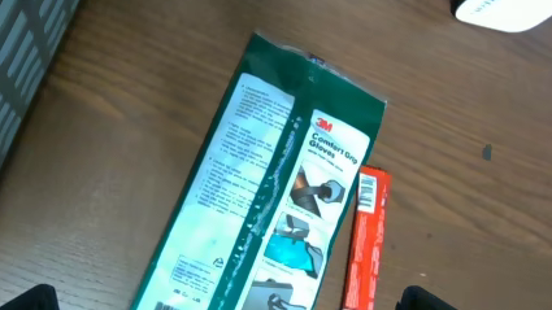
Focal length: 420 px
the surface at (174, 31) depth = 35.2 cm
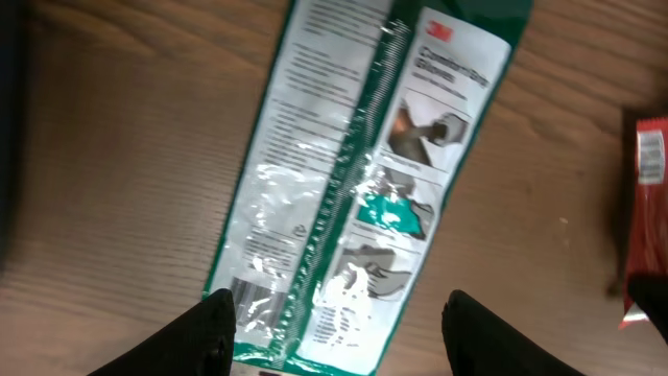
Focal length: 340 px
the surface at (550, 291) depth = 25.9 cm
